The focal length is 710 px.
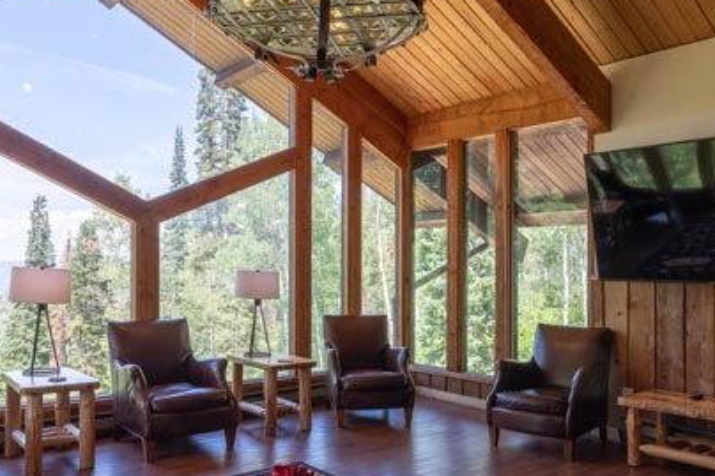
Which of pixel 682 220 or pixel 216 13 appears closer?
pixel 216 13

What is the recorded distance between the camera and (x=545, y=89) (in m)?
6.03

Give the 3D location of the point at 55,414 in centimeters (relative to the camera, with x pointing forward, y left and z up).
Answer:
(511, 216, -128)

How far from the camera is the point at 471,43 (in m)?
6.01

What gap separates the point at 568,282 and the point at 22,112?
176 inches

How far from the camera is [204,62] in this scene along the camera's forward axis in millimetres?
6281

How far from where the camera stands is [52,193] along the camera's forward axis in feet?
18.3

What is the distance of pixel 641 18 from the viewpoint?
5174 millimetres

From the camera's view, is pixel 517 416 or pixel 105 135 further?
pixel 105 135

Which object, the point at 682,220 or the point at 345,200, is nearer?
the point at 682,220

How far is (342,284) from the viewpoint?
22.8 ft

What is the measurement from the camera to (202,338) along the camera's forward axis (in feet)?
20.0

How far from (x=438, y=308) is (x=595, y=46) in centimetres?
277

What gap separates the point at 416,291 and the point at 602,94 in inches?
105

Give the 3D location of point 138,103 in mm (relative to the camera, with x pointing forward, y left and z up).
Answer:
(5974, 1759, 1065)

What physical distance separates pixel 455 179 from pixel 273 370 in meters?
2.63

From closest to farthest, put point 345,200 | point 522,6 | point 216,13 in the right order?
point 216,13 < point 522,6 < point 345,200

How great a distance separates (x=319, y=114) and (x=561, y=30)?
2614 mm

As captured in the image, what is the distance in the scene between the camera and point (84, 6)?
5741 millimetres

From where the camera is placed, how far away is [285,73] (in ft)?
21.8

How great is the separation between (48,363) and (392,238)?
3.39 metres

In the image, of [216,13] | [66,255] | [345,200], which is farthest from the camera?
[345,200]

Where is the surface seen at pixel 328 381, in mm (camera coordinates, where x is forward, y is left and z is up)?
(6540, 266, -1347)
